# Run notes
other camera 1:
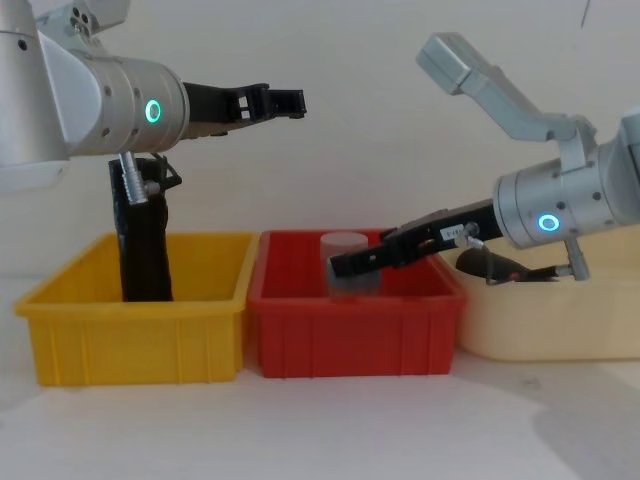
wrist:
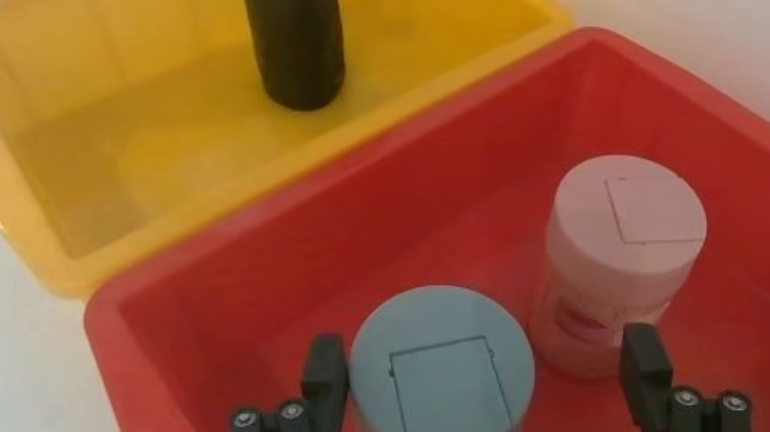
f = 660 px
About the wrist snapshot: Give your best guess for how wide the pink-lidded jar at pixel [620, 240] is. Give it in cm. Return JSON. {"value_cm": 4.4}
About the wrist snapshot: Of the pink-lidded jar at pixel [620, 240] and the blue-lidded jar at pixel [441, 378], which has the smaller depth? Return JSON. {"value": "blue-lidded jar"}
